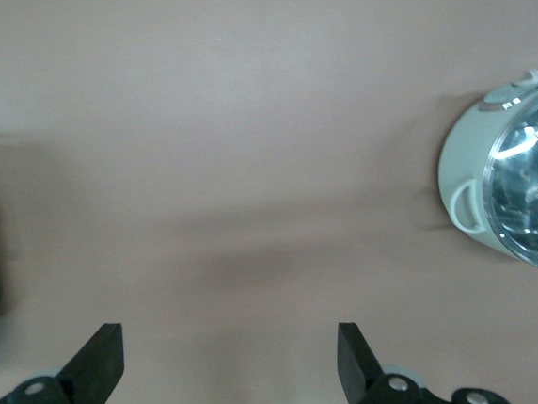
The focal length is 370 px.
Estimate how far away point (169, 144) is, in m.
0.572
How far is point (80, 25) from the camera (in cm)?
54.1
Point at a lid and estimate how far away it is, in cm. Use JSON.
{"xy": [509, 219], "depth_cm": 47.9}
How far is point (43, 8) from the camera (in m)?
0.537
